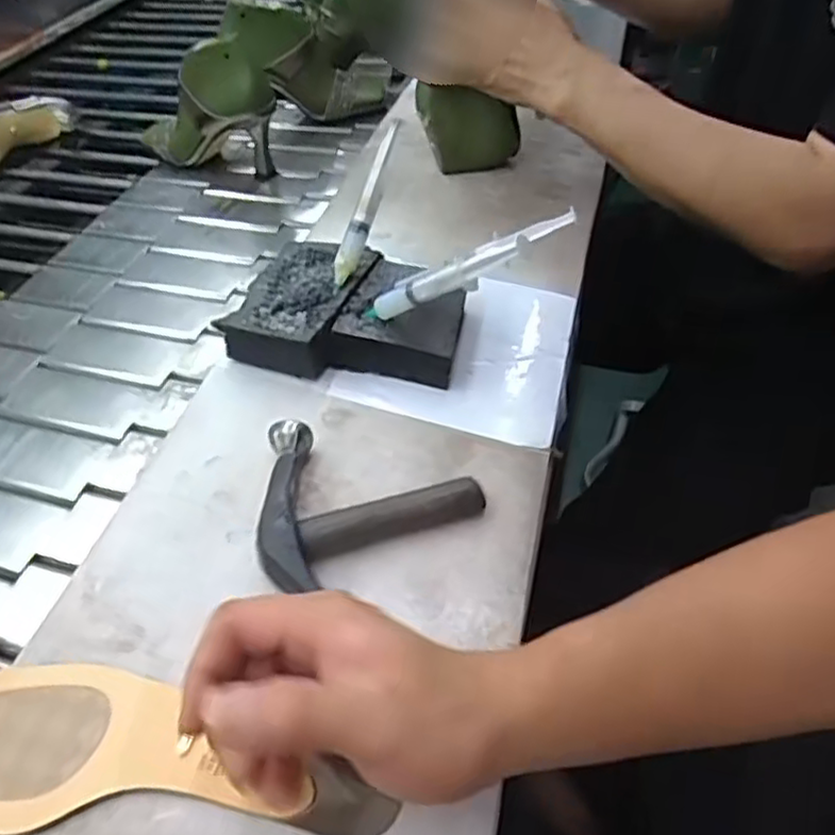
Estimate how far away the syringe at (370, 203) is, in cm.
53.9
